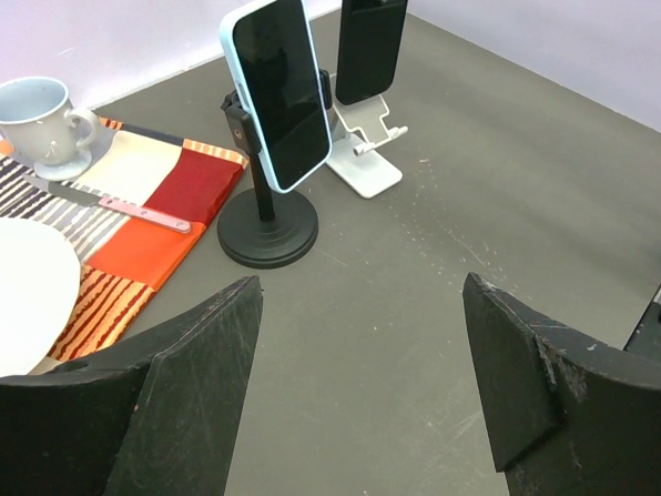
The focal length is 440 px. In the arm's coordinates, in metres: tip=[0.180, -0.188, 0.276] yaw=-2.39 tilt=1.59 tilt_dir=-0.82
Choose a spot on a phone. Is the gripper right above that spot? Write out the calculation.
Phone: at (265, 36)
Going straight down, the gripper lands at: (346, 467)
Offset right in the image ≈ -0.068 m
Offset up in the image ≈ 0.218 m
Image right, in the arm's axes = (cos(yaw), sin(yaw)) = (cos(-2.39), sin(-2.39)) = (-0.731, -0.683)
Image up, in the arm's axes = (-sin(yaw), cos(yaw)) = (0.683, -0.731)
Move = offset right × image right + offset up × image up = -0.068 × (-0.731, -0.683) + 0.218 × (0.683, -0.731) = (0.199, -0.113) m
Goal = tip + move = (0.180, -0.188) + (0.199, -0.113) = (0.379, -0.301) m
Distance to move = √(0.199² + (-0.113)²) = 0.229 m
Lined up (within 0.02 m)? 0.229 ≥ 0.02, so no
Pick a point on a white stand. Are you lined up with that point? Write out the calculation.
White stand: at (360, 132)
Going straight down, the gripper lands at: (346, 467)
Offset right in the image ≈ 0.006 m
Offset up in the image ≈ 0.326 m
Image right, in the arm's axes = (cos(yaw), sin(yaw)) = (cos(-2.39), sin(-2.39)) = (-0.731, -0.683)
Image up, in the arm's axes = (-sin(yaw), cos(yaw)) = (0.683, -0.731)
Move = offset right × image right + offset up × image up = 0.006 × (-0.731, -0.683) + 0.326 × (0.683, -0.731) = (0.218, -0.242) m
Goal = tip + move = (0.180, -0.188) + (0.218, -0.242) = (0.398, -0.430) m
Distance to move = √(0.218² + (-0.242)²) = 0.326 m
Lined up (within 0.02 m)? 0.326 ≥ 0.02, so no
